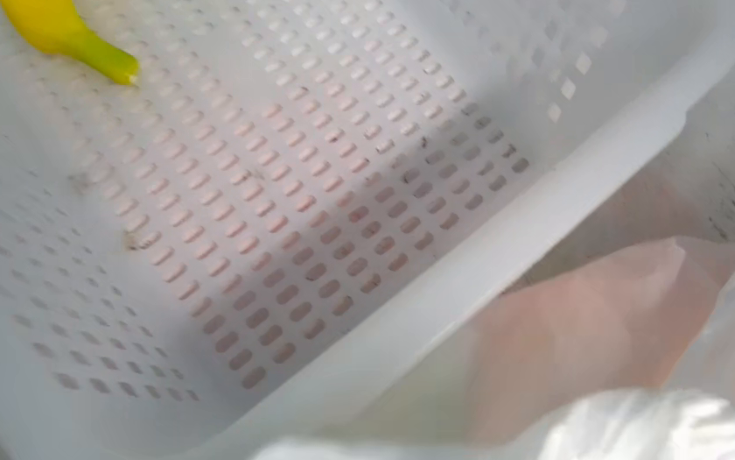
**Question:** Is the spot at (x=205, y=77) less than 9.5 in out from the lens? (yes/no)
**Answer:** No.

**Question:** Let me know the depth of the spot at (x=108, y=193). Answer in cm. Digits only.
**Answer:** 29.1

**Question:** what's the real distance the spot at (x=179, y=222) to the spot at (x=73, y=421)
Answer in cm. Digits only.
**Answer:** 14.4

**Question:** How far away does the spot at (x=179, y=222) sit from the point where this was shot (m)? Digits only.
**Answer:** 0.288

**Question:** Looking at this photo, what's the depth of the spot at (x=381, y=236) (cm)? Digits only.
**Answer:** 27.8

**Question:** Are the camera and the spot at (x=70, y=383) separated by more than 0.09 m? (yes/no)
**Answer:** Yes.

